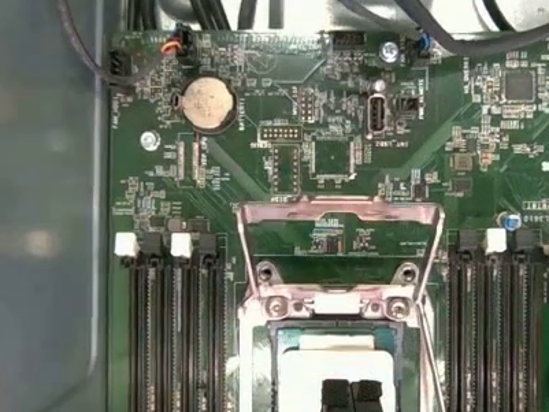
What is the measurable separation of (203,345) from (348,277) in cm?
6.3

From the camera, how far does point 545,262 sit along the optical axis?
195 mm

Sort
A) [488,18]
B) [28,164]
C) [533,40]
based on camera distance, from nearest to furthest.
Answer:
1. [28,164]
2. [533,40]
3. [488,18]

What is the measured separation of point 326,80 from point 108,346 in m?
0.14

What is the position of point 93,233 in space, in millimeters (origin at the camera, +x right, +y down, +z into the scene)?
(-68, 10, 213)

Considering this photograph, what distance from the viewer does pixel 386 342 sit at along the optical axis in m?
0.21

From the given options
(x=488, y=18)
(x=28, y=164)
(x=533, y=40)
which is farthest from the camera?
(x=488, y=18)

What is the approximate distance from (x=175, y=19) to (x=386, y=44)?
91 millimetres

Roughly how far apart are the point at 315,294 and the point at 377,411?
0.261ft

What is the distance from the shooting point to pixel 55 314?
186 mm

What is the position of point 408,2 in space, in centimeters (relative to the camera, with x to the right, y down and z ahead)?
(4.3, -6.5, 16.8)

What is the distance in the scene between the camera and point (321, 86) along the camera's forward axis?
0.21m

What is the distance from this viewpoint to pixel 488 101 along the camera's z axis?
0.21m

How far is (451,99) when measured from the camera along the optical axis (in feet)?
0.68

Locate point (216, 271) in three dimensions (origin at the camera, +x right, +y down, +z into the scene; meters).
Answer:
(-0.022, 0.025, 0.214)

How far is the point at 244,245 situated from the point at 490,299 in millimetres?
97

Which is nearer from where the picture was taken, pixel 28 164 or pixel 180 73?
pixel 28 164

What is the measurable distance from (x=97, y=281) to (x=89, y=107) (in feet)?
0.22

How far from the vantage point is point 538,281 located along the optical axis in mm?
198

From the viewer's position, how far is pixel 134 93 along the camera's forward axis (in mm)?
220

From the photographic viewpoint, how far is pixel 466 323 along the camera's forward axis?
0.676 ft

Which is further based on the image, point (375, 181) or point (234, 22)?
point (234, 22)

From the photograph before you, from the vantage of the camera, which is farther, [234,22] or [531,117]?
[234,22]
